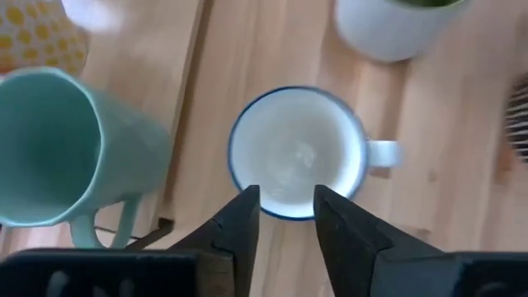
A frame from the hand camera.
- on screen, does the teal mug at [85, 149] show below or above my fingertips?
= above
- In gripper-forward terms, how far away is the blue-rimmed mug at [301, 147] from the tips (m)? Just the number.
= 0.07
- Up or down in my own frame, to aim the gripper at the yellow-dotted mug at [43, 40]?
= up
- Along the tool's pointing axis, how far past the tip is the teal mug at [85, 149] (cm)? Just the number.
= 11
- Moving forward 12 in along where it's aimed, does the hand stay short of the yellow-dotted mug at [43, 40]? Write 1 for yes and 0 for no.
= 0
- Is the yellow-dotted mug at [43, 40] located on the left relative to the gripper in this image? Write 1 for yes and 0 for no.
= 1
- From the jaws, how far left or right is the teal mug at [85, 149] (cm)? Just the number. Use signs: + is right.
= -16
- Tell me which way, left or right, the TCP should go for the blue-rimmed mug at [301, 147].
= right
